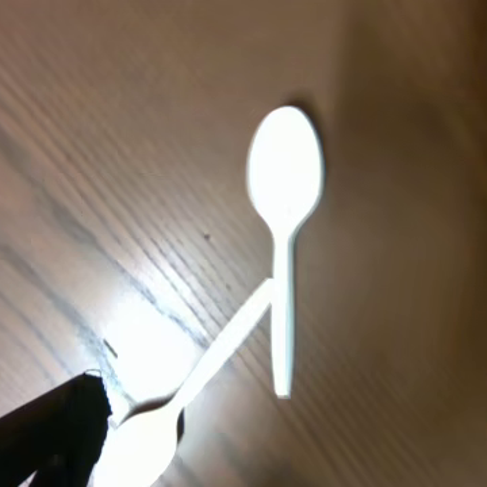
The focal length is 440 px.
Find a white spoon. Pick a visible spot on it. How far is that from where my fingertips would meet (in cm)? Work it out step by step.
Where the fingertips would meet: at (290, 399), depth ≈ 9.5 cm
White spoon: at (286, 164), depth ≈ 23.7 cm
Forward = object depth - fingertip depth = 23.7 - 9.5 = 14.2 cm
Right of the fingertips ≈ -0.4 cm
Down from the fingertips ≈ -7.7 cm
Straight-line distance = √(forward² + right² + down²) = √(14.2² + (-0.4)² + (-7.7)²) = 16.2 cm
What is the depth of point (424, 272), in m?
0.258
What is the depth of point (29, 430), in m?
0.071
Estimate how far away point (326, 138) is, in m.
0.243
